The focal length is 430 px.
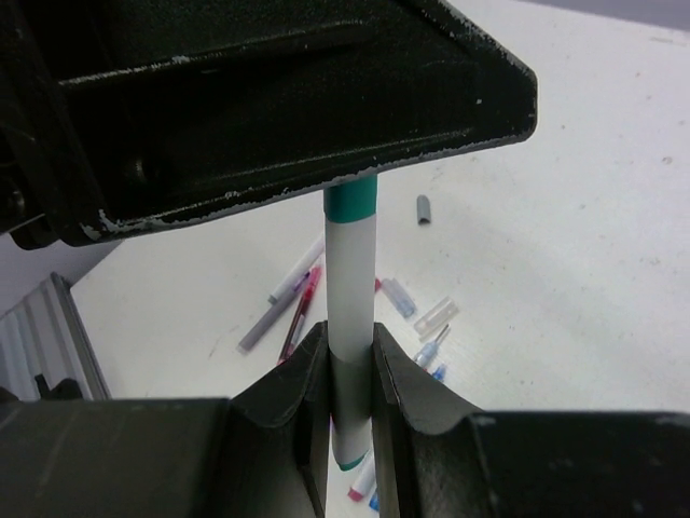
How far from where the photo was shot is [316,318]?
41.1cm

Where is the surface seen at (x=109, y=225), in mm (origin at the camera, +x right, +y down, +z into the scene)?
(-38, -6, 65)

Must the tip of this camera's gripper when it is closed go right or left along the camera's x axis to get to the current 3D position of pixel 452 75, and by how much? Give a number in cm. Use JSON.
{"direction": "right", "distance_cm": 1.8}

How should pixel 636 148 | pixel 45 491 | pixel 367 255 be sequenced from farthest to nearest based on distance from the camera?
pixel 636 148
pixel 367 255
pixel 45 491

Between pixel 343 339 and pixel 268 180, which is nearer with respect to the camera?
pixel 268 180

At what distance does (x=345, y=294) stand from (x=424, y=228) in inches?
12.74

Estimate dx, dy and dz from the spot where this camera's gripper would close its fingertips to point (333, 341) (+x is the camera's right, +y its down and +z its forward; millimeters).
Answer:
(-4, 3, -32)

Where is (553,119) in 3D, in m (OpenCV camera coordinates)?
(0.207, -0.151, 0.435)

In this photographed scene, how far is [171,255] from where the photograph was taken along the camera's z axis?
0.532 metres

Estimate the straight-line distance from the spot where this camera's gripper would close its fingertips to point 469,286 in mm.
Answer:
247

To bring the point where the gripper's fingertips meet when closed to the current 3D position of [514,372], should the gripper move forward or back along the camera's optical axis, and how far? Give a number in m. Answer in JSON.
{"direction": "forward", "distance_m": 0.175}

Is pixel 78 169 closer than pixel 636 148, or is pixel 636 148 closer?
pixel 78 169

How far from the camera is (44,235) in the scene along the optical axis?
0.224 ft

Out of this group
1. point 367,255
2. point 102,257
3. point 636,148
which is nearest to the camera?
point 367,255

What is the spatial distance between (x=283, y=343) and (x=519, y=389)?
8.45 inches

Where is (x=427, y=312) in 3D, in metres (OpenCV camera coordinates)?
(0.065, 0.041, 0.374)

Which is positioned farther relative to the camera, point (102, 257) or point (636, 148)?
point (102, 257)

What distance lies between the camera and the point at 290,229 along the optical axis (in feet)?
1.584

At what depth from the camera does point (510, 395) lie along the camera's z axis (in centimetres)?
31.8

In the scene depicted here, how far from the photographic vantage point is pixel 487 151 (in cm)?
44.2

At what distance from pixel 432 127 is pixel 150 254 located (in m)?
0.548

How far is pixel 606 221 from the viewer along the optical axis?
1.182ft

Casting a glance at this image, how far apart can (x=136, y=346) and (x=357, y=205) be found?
1.523 feet

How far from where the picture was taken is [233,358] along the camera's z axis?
0.421 meters

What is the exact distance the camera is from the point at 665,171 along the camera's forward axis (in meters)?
0.365

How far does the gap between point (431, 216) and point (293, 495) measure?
1.261 feet

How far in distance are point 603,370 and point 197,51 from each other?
33.4 centimetres
